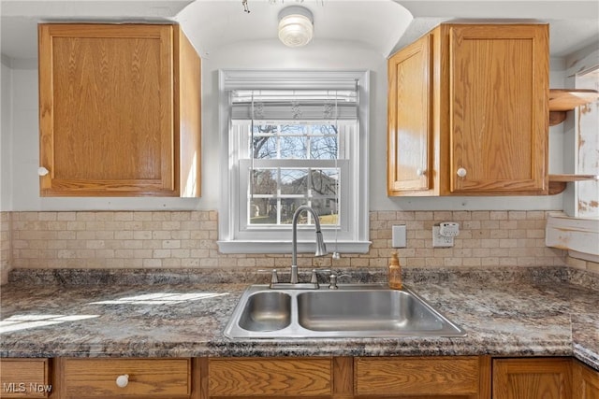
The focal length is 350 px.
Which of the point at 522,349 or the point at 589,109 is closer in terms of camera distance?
the point at 522,349

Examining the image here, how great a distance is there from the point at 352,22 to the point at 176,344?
1591 mm

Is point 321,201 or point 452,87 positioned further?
point 321,201

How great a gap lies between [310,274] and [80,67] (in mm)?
1414

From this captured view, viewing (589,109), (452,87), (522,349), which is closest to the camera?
(522,349)

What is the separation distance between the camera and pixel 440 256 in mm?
1910

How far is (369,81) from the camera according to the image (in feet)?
6.25

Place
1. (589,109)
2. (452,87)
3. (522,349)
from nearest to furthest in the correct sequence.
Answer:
(522,349) < (452,87) < (589,109)

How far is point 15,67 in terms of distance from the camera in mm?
1871

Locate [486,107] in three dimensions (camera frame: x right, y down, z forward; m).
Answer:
(0.79, -0.39, 1.49)

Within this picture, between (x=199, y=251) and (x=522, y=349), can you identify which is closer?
(x=522, y=349)

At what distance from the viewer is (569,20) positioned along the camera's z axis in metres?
1.52

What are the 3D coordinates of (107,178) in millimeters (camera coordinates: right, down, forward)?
(-812, -87, 1492)

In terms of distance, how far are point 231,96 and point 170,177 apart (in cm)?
65

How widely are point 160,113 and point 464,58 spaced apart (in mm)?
1303

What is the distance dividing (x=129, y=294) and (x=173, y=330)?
0.57 metres

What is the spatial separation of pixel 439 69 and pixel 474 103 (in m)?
0.20

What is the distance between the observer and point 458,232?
6.21 ft

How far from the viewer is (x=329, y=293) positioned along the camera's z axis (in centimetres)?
174

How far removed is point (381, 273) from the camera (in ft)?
6.13

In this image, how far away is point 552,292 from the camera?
169 cm

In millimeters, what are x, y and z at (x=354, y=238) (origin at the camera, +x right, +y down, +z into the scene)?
(302, 217, 1951)

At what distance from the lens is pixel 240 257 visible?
190 centimetres
